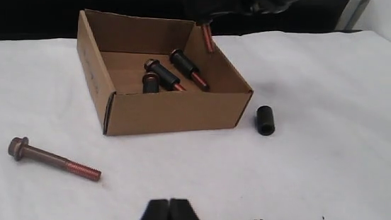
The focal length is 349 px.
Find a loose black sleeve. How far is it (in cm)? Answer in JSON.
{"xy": [264, 119], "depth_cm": 38.9}
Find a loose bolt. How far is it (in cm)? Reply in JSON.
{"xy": [50, 157], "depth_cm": 28.3}
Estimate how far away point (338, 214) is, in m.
0.329
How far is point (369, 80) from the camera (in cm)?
56.6
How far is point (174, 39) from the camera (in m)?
0.456
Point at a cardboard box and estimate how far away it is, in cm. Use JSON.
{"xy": [178, 112], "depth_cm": 33.8}
